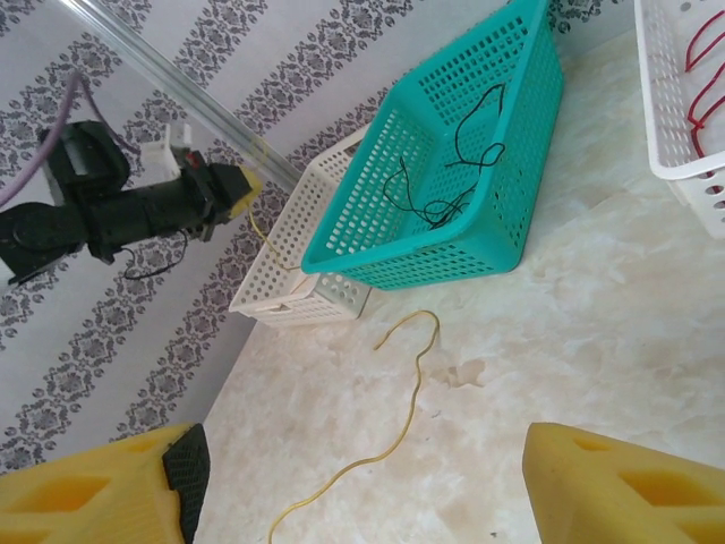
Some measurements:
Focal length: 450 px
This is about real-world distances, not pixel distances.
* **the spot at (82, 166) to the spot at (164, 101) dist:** 47.4cm
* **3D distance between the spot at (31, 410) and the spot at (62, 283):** 19.3cm
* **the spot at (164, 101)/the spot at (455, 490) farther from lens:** the spot at (164, 101)
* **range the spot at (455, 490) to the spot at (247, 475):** 31.9cm
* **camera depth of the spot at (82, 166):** 42.9cm
